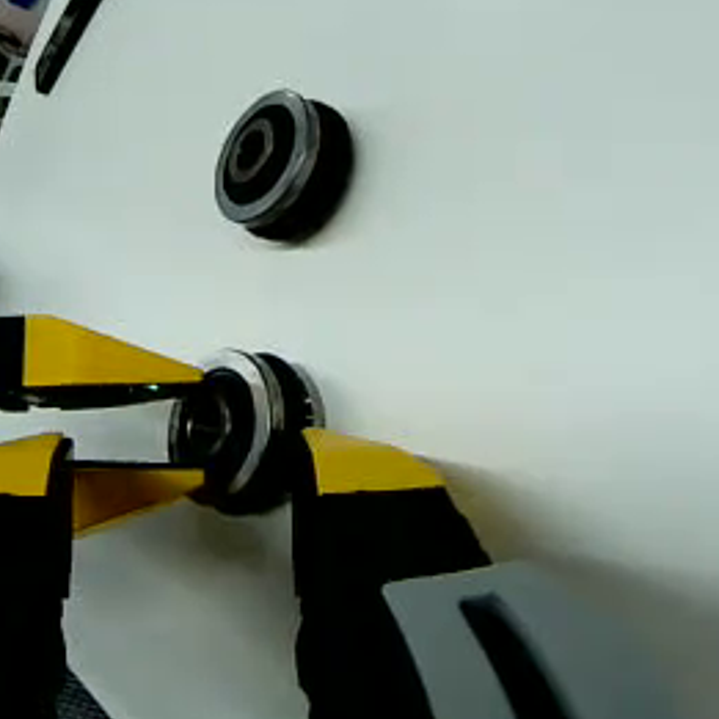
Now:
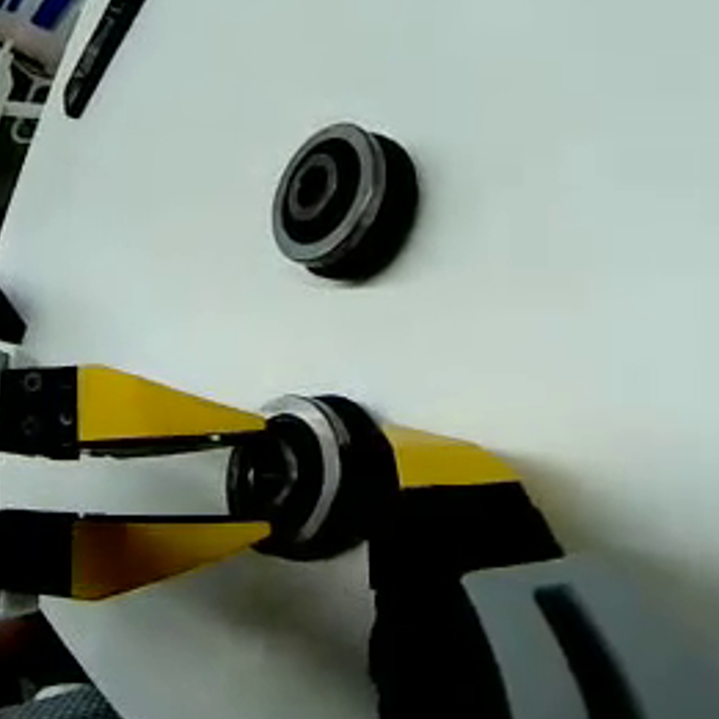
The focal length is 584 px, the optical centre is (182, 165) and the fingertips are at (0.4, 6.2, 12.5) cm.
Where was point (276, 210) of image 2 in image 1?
[219, 173]
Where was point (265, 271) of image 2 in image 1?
[207, 231]
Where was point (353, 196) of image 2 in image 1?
[288, 159]
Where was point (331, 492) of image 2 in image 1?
[261, 443]
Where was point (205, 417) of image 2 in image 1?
[144, 367]
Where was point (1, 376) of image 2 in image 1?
out of view
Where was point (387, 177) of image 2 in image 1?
[320, 141]
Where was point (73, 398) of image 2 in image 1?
[20, 345]
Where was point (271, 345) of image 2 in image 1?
[209, 302]
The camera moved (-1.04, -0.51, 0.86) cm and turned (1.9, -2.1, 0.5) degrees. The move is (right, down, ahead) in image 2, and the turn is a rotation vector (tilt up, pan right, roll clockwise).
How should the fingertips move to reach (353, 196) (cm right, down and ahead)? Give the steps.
Same point in image 1: (288, 159)
Lens distortion: too large to triangulate
Depth ≈ 14.6 cm
Right of the camera = (x − centre x) × depth ÷ focal length = (353 − 182) × 14.6 ÷ 584 = 4.3 cm
Down from the camera = (y − centre y) × depth ÷ focal length = (196 − 165) × 14.6 ÷ 584 = 0.8 cm
Offset = (right, down, depth) − fingertips = (4.3, 0.8, 14.6) − (0.4, 6.2, 12.5) = (3.9, -5.4, 2.1) cm
Between the fingers? no
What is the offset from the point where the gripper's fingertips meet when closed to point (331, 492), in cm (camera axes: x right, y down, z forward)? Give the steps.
Same point in image 1: (261, 443)
Lens distortion: too large to triangulate
Depth ≈ 11.0 cm
Right of the camera ≈ 3.2 cm
Down from the camera ≈ 7.1 cm
Offset = (right, down, depth) − fingertips = (3.2, 7.1, 11.0) − (0.4, 6.2, 12.5) = (2.8, 0.9, -1.5) cm
Between the fingers? maybe
